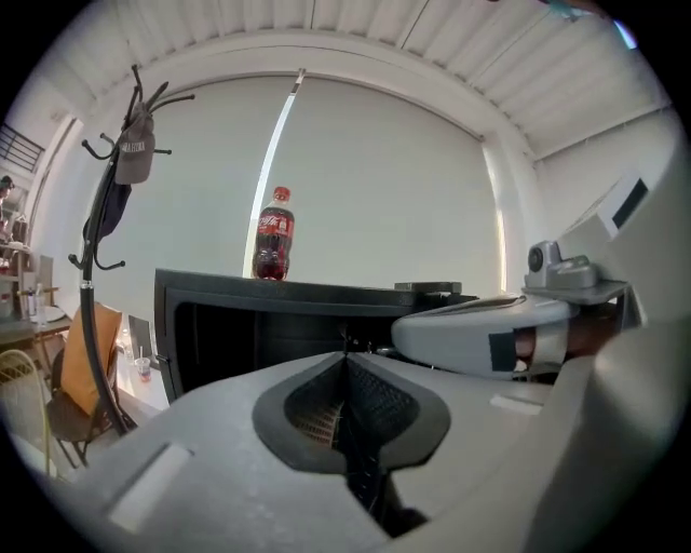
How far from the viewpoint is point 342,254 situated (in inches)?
30.24

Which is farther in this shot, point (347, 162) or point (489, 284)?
point (489, 284)

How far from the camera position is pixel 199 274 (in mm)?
148

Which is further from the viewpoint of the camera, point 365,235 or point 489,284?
point 489,284

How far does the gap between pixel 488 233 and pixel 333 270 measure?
1237 millimetres

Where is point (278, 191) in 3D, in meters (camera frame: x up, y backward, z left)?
(0.145, -0.257, 0.118)

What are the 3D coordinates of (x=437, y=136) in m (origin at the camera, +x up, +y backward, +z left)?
(1.084, -0.954, -0.728)

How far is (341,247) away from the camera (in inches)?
30.23

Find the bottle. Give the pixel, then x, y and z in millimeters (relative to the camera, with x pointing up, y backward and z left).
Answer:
[273, 234], at (60, -237, 111)

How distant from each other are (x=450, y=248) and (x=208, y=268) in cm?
133.3

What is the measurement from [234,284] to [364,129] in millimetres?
1162

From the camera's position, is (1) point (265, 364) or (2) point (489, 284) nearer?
(1) point (265, 364)

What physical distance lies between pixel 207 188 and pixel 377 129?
1.062 metres

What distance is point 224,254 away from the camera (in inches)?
25.66

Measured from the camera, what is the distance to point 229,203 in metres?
0.660

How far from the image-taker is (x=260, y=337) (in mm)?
443

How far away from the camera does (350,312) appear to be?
187 mm

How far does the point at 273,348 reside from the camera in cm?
45.3
